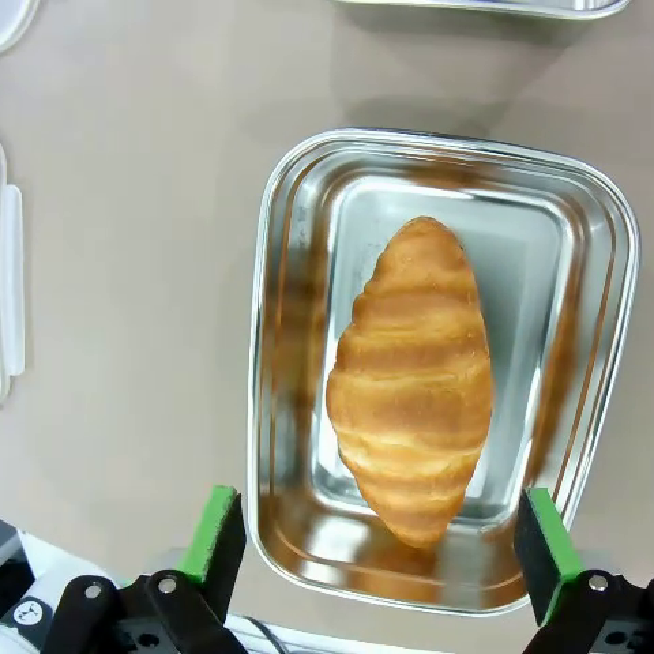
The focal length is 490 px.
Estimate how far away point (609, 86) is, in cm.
17.6
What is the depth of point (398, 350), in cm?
18.3
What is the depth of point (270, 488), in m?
0.202
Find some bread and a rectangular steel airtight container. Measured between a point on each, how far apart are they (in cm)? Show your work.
Bread: at (410, 378), depth ~ 18.3 cm
Rectangular steel airtight container: at (281, 409), depth ~ 20.0 cm
Offset across the image ~ 5.5 cm
Depth offset = 20.0 - 18.3 = 1.7 cm
Total distance = sqrt(offset across the image**2 + depth offset**2) = sqrt(5.5**2 + 1.7**2) = 5.8 cm
